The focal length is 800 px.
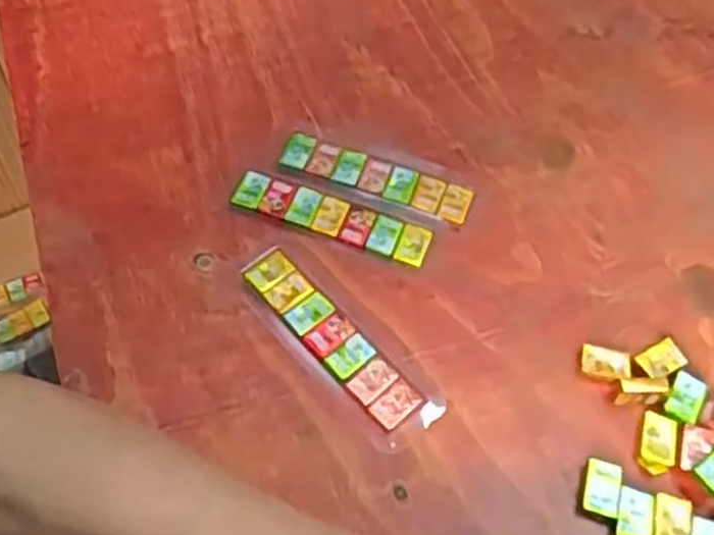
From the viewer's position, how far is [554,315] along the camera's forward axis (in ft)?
1.507

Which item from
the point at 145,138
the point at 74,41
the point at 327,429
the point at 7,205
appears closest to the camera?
the point at 327,429

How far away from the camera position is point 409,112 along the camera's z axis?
0.531m

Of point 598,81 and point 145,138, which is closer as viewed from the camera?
point 145,138

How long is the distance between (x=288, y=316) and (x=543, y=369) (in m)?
0.140

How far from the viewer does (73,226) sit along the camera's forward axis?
0.472m

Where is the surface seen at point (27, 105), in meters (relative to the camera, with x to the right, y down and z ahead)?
(-0.221, -0.109, 0.521)

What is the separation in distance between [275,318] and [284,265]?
3.1 centimetres

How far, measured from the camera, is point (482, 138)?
1.724 ft

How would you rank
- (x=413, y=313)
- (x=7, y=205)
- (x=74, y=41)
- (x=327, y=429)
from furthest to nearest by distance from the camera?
(x=7, y=205) → (x=74, y=41) → (x=413, y=313) → (x=327, y=429)

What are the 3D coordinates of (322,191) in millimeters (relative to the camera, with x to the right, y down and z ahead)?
(-21, -47, 485)

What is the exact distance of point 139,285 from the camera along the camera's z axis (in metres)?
0.451

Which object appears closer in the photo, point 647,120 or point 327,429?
point 327,429

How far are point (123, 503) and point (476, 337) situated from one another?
21.2cm

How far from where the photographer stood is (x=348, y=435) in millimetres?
410

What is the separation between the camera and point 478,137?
0.526m

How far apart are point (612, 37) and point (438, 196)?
0.685 ft

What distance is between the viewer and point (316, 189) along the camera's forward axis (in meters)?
0.485

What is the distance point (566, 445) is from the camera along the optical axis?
0.422m

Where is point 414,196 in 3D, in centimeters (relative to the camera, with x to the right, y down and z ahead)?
(3.4, -4.4, 48.6)

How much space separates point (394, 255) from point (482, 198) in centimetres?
7.2

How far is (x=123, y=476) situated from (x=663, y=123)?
40.6 centimetres

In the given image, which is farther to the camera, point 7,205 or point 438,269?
point 7,205
